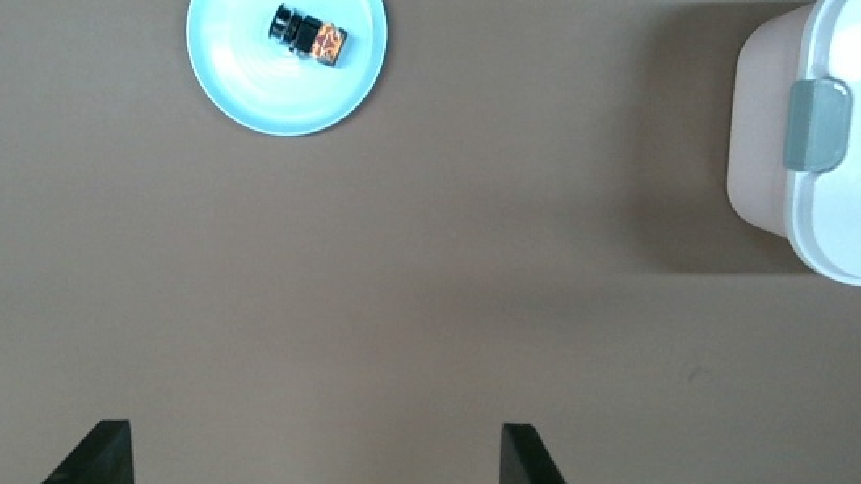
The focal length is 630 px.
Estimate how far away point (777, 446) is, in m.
0.644
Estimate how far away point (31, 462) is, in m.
0.672
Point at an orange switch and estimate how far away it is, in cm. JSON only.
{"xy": [310, 34], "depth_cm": 56.6}
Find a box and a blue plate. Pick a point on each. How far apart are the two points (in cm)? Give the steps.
Box: pixel (813, 141), depth: about 44.2 cm
Blue plate: pixel (247, 84), depth: about 59.6 cm
Offset in the image plane: about 43.5 cm
Depth offset = 59.6 - 44.2 = 15.4 cm
Straight-line distance = sqrt(offset in the image plane^2 + depth offset^2) = sqrt(43.5^2 + 15.4^2) = 46.1 cm
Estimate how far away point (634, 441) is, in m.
0.648
